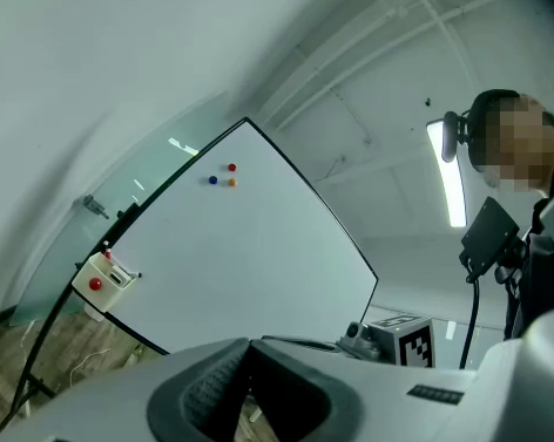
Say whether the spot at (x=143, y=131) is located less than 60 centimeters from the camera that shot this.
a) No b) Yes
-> a) No
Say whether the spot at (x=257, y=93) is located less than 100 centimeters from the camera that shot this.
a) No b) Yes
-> a) No
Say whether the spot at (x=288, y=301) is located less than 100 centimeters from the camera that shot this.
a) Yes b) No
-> a) Yes
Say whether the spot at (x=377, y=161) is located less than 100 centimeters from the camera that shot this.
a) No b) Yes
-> a) No
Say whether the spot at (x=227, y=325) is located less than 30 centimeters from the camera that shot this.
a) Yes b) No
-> b) No
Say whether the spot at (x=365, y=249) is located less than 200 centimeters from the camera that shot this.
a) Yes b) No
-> b) No
